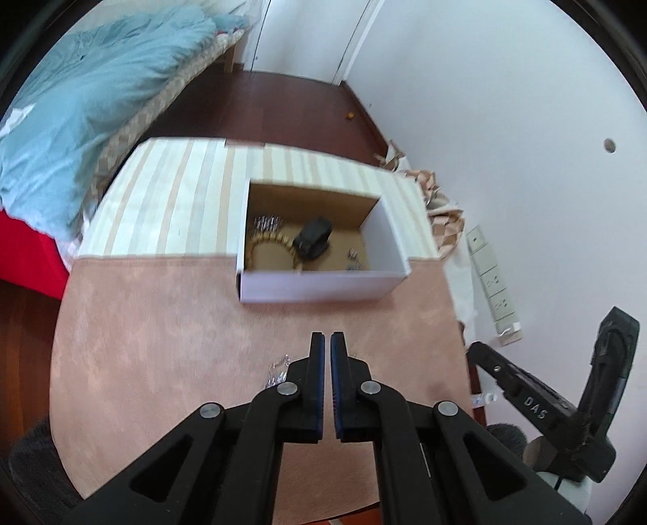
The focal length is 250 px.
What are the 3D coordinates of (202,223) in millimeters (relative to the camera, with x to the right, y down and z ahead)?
(-161, -66, 294)

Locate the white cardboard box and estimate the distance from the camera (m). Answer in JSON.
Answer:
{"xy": [324, 285], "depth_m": 0.253}

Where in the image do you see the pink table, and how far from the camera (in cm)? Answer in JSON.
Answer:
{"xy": [162, 331], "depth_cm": 21.8}

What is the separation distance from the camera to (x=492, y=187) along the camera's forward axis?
2.350ft

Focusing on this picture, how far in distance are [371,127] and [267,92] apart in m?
0.820

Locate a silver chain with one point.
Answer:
(277, 374)

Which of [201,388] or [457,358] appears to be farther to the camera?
[457,358]

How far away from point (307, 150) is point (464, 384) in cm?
124.5

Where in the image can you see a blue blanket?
(81, 101)

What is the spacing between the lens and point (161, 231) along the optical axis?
26.8 cm

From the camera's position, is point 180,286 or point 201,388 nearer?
point 201,388

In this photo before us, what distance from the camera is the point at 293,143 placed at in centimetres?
118.5

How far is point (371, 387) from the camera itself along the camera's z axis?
69 millimetres

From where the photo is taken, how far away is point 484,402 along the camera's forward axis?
64.5 centimetres

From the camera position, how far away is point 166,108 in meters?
0.489

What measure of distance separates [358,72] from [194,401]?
94.45 inches

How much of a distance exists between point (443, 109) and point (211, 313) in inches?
48.72

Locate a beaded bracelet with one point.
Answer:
(269, 246)

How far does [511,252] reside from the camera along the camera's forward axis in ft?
2.176

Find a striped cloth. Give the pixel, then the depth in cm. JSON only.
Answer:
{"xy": [174, 202], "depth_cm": 29.3}

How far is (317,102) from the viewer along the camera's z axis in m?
1.563

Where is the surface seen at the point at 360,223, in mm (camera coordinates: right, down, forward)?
(53, -75, 362)
